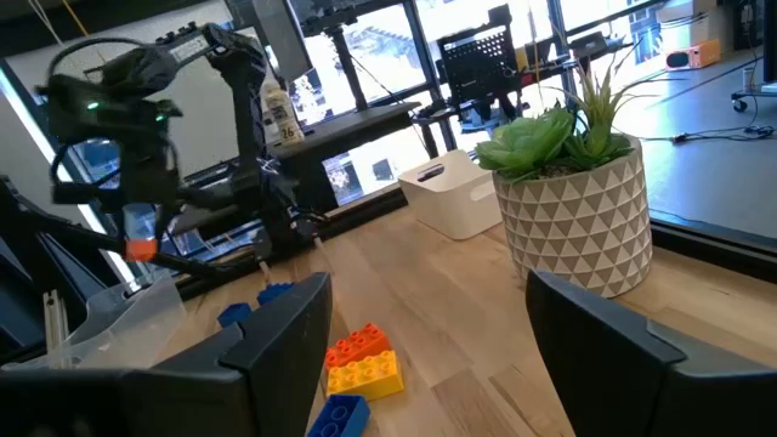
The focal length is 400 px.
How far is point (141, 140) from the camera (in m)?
0.492
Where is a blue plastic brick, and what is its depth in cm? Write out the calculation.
Position in the image: (341, 418)
Endpoints: (319, 415), (368, 415)
Size in pixels = 368 - 319 = 49 px
True size: about 3.9 cm
Distance = focal length * true size / size in pixels = 400 * 3.9 / 49 = 31.8 cm
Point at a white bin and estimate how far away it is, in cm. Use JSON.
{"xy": [452, 196], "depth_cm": 53.5}
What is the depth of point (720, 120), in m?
2.875
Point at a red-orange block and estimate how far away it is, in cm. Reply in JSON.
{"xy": [366, 344], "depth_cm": 38.3}
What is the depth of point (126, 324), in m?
0.520
